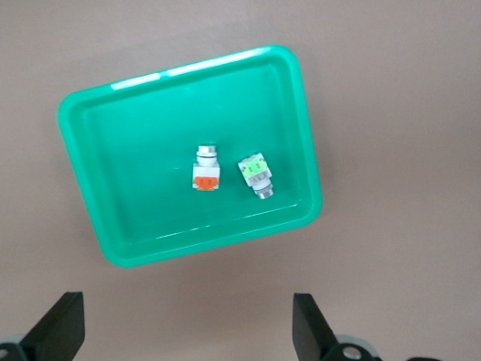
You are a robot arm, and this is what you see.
Input: 20 cm forward along the gripper axis — would that still leave it short of the green tray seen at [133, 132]?
Output: Yes
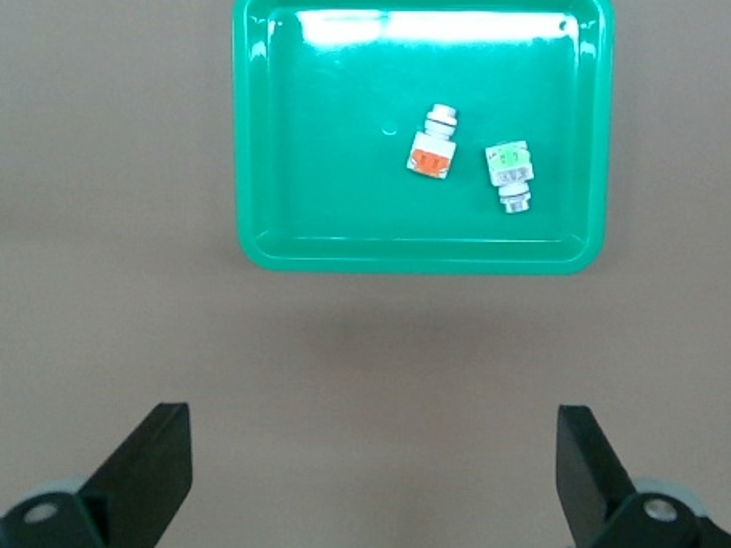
Input: 78 cm forward along the gripper axis — would that still leave it short of the green tray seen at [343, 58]?
Output: No
